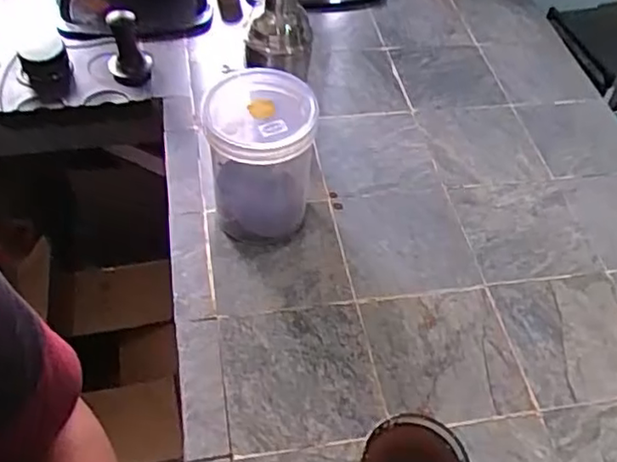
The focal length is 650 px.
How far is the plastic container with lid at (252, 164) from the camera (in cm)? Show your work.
Edge pixels: (259, 67), (259, 240)
Actual span ≈ 19.1 cm
Apparent span = 240 − 67 = 173 px
Depth = focal length × actual span ÷ apparent span = 650 × 19.1 ÷ 173 = 71.8 cm
